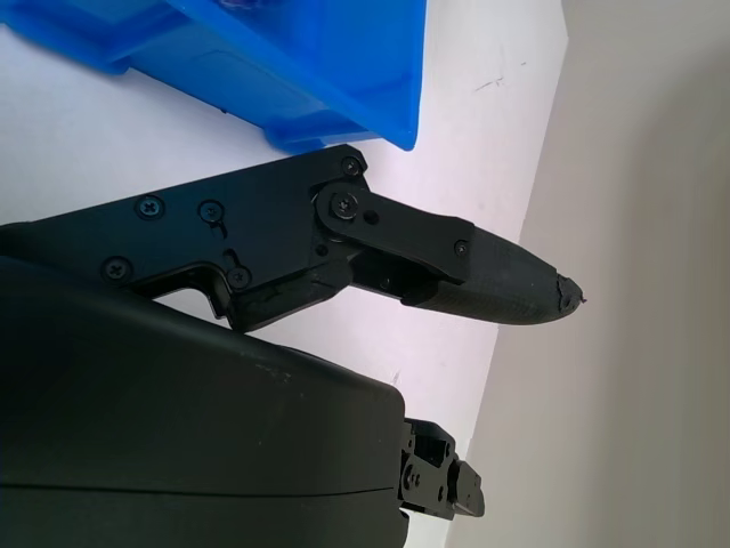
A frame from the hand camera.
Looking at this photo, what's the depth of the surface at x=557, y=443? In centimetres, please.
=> 45.8 centimetres
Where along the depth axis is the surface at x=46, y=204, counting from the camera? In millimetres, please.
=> 158 millimetres
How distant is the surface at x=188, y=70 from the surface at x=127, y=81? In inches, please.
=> 1.2 inches
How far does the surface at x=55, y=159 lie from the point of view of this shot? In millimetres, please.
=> 160 millimetres
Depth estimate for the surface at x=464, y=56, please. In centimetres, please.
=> 40.6 centimetres
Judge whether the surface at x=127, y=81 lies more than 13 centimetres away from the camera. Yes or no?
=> yes
